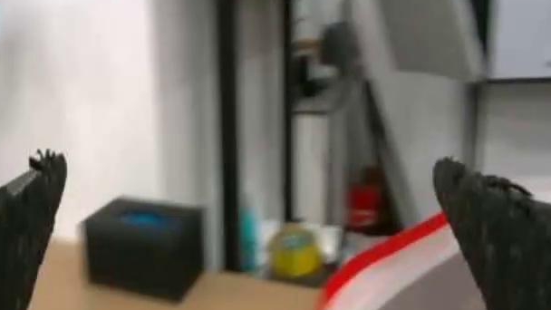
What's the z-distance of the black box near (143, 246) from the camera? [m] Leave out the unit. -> 0.754
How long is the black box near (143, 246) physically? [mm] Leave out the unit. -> 215
